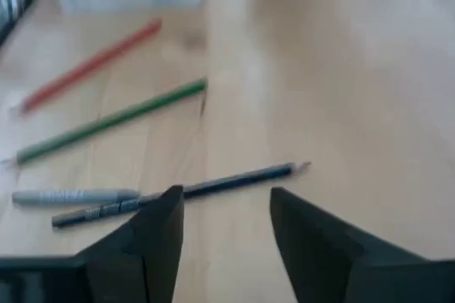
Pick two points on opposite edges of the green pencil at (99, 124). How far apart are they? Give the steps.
Actual size: about 17.2 cm
Endpoints: (12, 161), (206, 81)
Apparent size = sqrt((206 - 12)^2 + (161 - 81)^2) = 210 px
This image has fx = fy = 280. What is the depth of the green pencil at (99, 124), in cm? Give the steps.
Distance = focal length * actual size / apparent size = 280 * 17.2 / 210 = 22.9 cm
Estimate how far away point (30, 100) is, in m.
0.253
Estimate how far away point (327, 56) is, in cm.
25.3
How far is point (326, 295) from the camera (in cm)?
6.6
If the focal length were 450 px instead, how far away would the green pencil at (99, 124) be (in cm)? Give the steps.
Distance = focal length * actual size / apparent size = 450 * 17.2 / 210 = 36.9 cm
